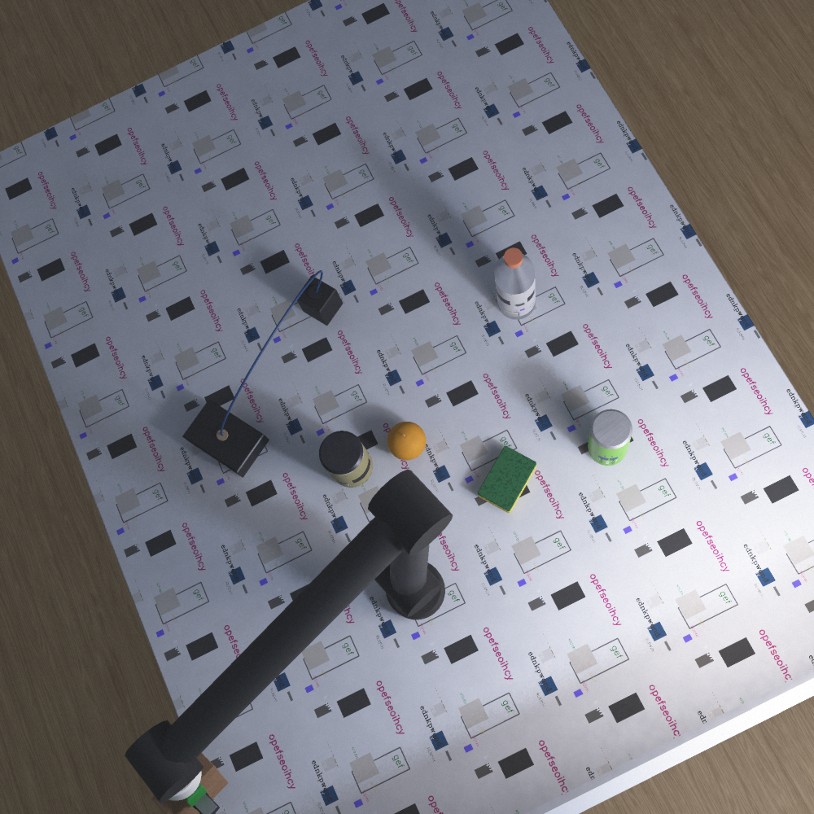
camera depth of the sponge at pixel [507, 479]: 6 feet.
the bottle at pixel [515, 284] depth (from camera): 6 feet.
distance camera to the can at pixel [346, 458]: 6 feet.
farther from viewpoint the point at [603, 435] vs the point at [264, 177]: The point at [264, 177].
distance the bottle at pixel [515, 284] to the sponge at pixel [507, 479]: 1 foot.
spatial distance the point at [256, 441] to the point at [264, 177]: 2 feet.
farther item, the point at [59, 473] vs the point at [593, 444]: The point at [59, 473].
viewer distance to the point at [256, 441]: 6 feet.
